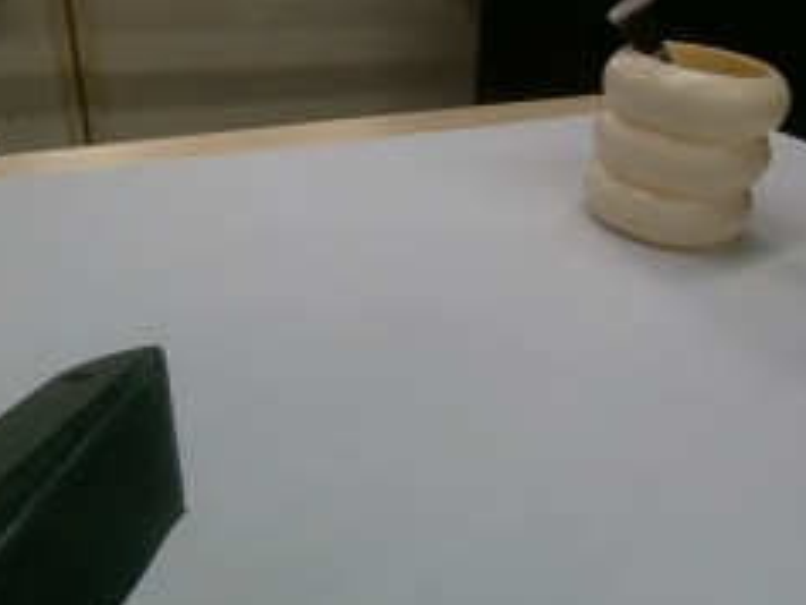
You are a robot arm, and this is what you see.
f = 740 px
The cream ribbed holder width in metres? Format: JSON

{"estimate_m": 0.095}

